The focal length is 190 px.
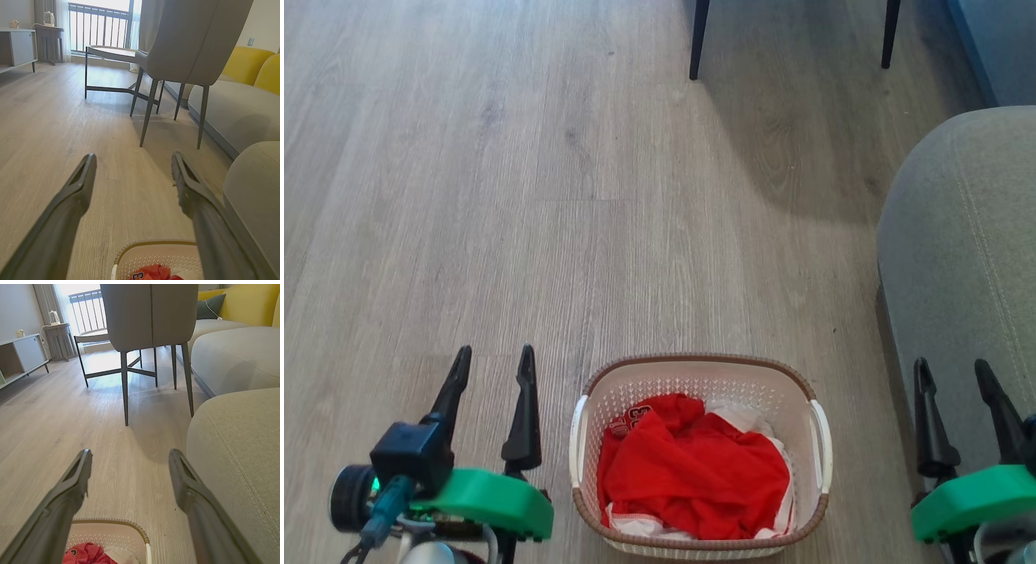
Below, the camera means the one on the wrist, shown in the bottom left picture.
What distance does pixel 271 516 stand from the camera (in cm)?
25.5

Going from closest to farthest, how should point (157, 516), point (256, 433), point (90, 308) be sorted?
point (256, 433), point (157, 516), point (90, 308)

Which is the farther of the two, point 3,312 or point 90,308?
point 90,308

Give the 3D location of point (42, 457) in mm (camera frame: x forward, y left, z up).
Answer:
(975, 509, -179)

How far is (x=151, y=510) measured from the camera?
2.108 feet

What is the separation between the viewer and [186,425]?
1.05 meters

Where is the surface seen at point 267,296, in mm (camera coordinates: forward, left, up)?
(1565, -1032, 1034)

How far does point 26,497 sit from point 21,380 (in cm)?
235.3

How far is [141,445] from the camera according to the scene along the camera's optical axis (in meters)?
0.95

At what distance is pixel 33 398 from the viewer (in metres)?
1.82

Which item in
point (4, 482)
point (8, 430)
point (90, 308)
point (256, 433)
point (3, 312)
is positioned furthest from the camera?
point (90, 308)

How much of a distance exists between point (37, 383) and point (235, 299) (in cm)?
240.6

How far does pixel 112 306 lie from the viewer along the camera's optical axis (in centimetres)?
83.0

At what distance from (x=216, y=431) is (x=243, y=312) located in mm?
2007

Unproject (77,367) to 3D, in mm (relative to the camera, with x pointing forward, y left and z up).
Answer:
(2730, 916, 832)

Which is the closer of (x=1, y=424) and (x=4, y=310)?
(x=1, y=424)

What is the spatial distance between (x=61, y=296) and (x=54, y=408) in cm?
284.0

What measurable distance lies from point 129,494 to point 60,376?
2162mm

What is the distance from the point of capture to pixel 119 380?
6.212 ft

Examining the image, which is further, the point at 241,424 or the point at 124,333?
the point at 124,333

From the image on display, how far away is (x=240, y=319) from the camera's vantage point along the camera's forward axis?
75.45 inches

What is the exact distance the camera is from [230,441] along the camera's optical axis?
1.208 ft

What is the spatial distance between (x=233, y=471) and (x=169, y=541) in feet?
1.15
